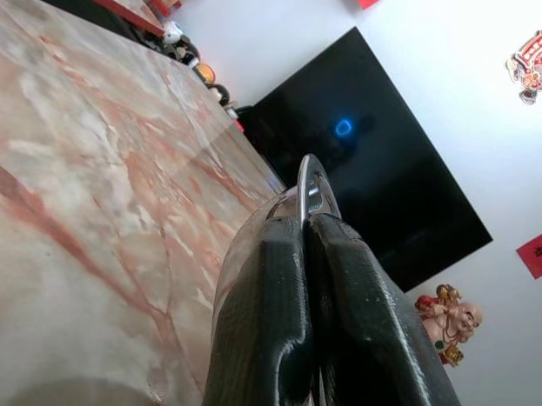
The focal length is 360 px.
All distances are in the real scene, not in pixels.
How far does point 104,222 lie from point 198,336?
10.4cm

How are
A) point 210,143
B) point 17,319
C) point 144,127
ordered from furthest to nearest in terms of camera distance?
point 210,143 > point 144,127 > point 17,319

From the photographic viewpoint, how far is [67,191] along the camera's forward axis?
0.731 feet

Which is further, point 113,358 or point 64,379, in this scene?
point 113,358

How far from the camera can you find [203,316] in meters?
0.27

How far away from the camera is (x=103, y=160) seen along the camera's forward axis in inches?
11.05

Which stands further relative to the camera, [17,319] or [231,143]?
[231,143]

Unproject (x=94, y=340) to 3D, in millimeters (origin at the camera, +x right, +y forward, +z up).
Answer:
(-88, 174, -69)

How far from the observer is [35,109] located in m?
0.25

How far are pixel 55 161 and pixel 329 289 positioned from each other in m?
0.23

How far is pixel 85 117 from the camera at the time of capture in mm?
299

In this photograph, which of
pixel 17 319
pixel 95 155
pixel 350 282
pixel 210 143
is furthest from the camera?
pixel 210 143

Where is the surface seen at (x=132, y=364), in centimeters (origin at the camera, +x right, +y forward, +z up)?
(-7.5, 18.7, -8.7)

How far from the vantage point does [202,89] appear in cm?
80.2

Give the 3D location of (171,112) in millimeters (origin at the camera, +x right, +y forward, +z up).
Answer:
(-146, 519, 133)

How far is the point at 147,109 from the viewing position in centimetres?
44.1

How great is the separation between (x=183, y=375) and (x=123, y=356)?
0.151 ft

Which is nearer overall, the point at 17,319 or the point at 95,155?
the point at 17,319

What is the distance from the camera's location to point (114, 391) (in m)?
0.17

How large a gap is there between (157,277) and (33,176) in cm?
10.1

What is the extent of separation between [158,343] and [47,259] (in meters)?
0.08

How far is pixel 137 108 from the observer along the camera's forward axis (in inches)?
16.23
